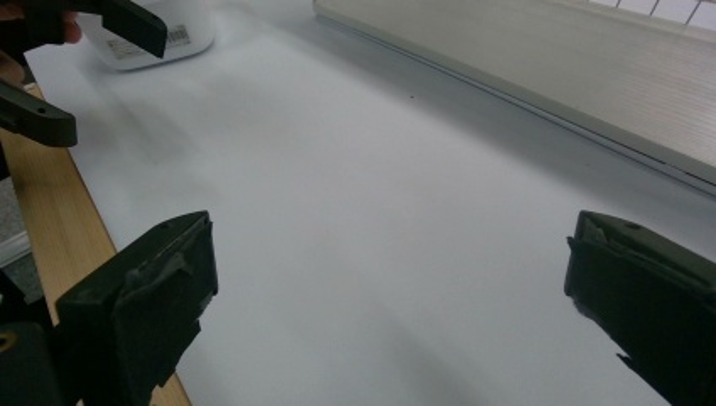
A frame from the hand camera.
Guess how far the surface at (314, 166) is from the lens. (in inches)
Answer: 9 inches.
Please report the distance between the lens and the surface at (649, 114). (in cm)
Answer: The surface at (649, 114) sits about 22 centimetres away.
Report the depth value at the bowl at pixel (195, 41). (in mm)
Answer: Maybe 343 millimetres.
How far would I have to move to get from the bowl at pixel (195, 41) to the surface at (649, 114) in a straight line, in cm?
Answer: Looks like 36 centimetres.
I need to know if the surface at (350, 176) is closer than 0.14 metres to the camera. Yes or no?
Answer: no
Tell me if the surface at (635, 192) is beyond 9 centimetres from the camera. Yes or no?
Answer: yes
